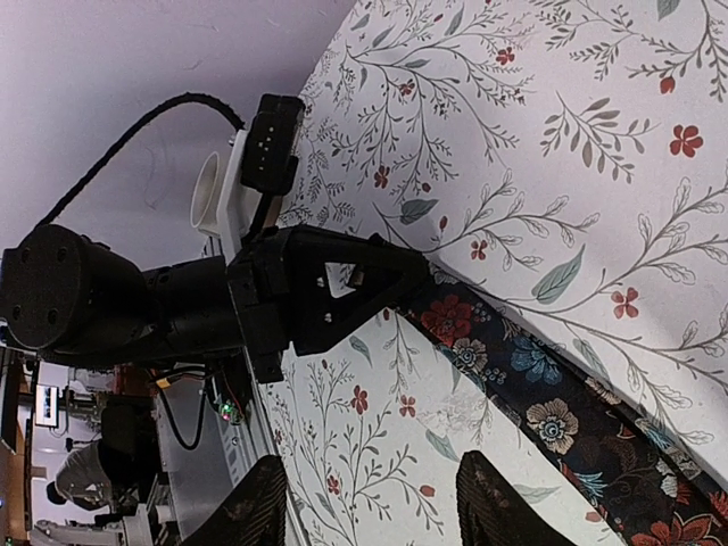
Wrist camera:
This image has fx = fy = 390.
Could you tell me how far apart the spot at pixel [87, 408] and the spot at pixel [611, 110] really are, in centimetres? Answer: 353.9
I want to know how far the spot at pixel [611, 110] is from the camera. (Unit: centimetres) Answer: 15.5
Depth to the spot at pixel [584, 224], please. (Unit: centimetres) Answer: 16.3
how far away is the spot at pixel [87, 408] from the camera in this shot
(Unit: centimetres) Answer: 245.9
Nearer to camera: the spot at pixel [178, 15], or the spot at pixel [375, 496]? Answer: spot at pixel [375, 496]
